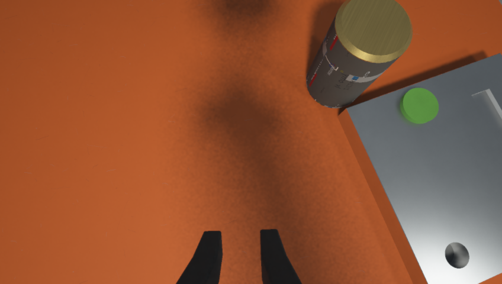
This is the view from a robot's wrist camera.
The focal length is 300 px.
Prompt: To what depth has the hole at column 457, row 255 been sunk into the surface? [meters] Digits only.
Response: 0.022

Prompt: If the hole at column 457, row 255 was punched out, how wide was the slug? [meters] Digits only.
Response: 0.025

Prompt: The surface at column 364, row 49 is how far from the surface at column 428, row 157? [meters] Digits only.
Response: 0.153

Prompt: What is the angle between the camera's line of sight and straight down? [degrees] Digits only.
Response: 13

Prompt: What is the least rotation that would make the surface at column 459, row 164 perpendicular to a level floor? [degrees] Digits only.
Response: 90

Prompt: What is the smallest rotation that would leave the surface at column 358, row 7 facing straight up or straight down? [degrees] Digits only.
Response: 0

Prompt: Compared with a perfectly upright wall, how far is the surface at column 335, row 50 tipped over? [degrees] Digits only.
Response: 0

